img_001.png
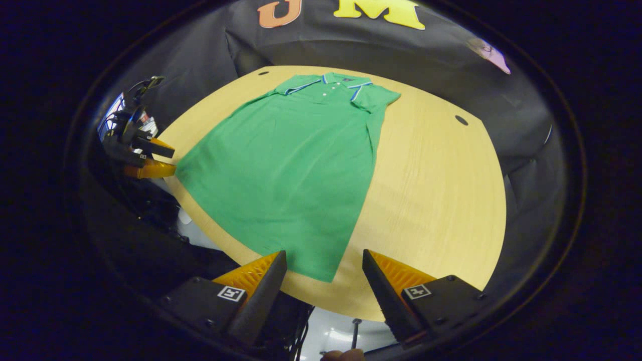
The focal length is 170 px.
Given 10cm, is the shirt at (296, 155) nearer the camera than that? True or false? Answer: False.
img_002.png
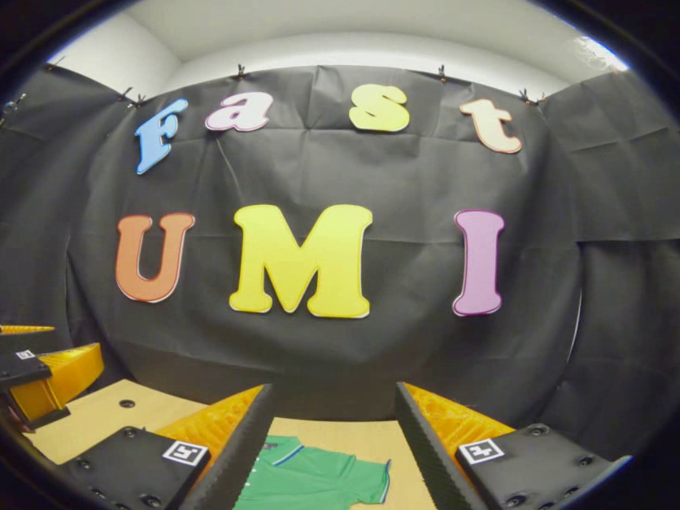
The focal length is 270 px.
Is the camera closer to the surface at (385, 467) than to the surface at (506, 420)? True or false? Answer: True.
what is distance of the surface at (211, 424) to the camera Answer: 7.7cm.
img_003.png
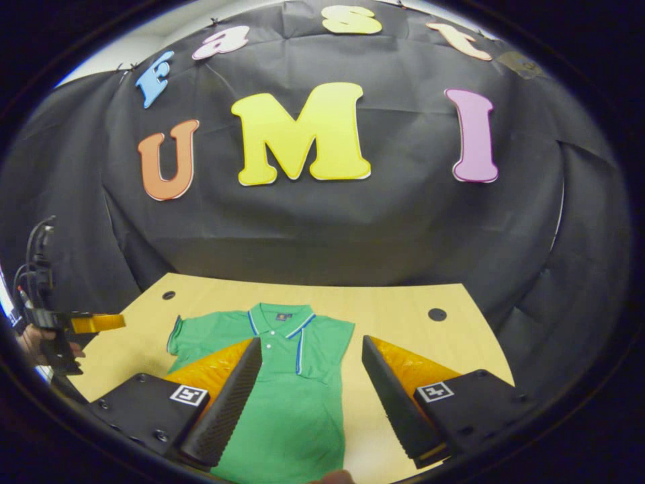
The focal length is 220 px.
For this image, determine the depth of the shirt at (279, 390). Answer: 31.5cm.
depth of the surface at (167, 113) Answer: 44.6cm.
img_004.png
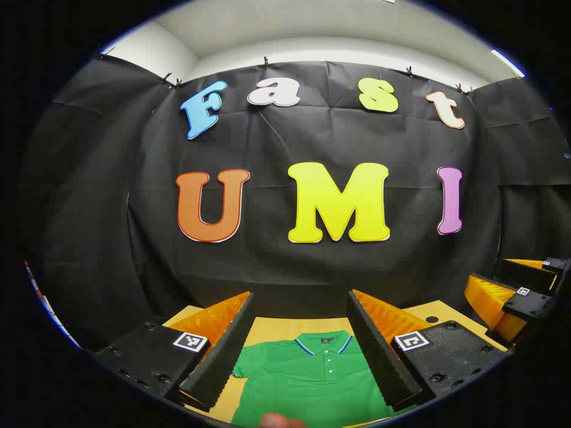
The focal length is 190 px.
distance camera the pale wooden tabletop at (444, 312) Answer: 42.4cm.
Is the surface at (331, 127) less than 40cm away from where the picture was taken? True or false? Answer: False.
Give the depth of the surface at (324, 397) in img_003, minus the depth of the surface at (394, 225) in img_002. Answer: -34.2cm.
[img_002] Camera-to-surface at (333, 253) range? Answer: 62.5cm.
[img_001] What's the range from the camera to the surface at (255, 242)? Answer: 18.7cm.
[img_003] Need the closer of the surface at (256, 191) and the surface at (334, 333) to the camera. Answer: The surface at (334, 333).
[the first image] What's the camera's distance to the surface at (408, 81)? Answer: 44.7cm.
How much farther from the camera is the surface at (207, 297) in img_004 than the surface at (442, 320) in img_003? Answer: 12.4cm.
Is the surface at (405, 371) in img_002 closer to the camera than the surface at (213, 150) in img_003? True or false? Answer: False.
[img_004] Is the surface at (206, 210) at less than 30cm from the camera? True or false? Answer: False.
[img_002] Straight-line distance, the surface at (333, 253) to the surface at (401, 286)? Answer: 18.8cm.
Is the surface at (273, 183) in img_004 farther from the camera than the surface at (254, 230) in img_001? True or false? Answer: True.
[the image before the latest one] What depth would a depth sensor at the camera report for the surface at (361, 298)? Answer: 60.2cm.
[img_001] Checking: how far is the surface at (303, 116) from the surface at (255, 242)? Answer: 29.4cm.
